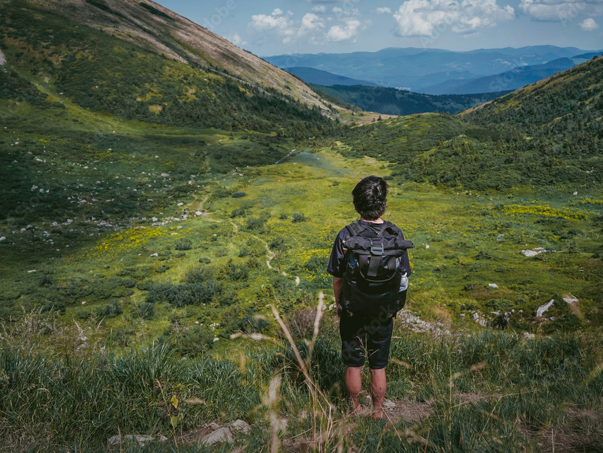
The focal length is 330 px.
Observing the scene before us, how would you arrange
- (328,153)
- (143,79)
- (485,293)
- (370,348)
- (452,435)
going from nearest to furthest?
1. (452,435)
2. (370,348)
3. (485,293)
4. (328,153)
5. (143,79)

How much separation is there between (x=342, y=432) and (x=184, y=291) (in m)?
12.7

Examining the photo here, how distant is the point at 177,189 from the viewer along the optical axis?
97.7ft

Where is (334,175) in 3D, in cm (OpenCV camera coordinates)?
(371, -582, 3774)

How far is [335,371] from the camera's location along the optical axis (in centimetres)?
413

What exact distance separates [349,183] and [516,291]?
75.4ft

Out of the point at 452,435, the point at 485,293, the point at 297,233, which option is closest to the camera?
the point at 452,435

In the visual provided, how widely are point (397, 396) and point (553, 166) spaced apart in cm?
3628

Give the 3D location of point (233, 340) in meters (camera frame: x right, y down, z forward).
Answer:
(-2.19, 3.66, 10.66)

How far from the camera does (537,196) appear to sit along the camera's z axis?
91.4 ft

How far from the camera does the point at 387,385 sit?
13.4 feet

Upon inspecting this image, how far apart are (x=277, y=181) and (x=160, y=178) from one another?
11.4 meters

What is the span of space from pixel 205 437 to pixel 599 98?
74.6m

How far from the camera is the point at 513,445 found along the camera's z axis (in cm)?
209

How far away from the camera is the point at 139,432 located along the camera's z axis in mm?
2850

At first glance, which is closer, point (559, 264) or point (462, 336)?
point (462, 336)

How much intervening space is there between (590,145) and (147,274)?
4146 centimetres

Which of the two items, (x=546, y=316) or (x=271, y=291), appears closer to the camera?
(x=546, y=316)

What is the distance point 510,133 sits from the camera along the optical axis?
46.8m

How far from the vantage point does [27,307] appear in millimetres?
11818

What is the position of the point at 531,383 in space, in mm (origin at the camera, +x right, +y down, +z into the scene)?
(2393, 1630, 3437)

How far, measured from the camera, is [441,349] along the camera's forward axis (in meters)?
4.61

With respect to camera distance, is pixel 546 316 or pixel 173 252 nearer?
pixel 546 316
